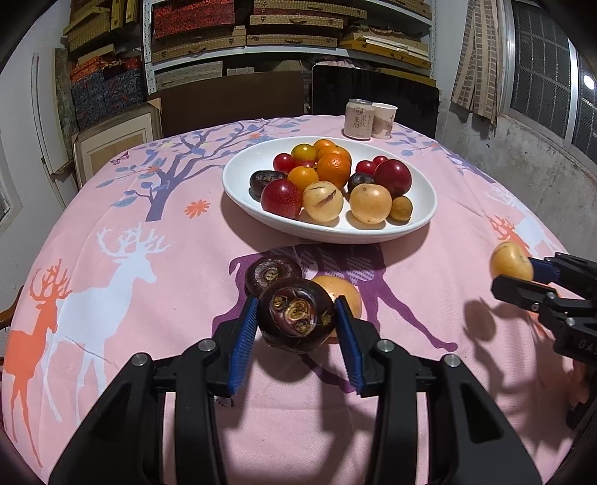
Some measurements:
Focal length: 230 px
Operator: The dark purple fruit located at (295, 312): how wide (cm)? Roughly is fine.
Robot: 4 cm
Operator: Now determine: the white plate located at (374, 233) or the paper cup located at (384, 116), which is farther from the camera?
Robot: the paper cup
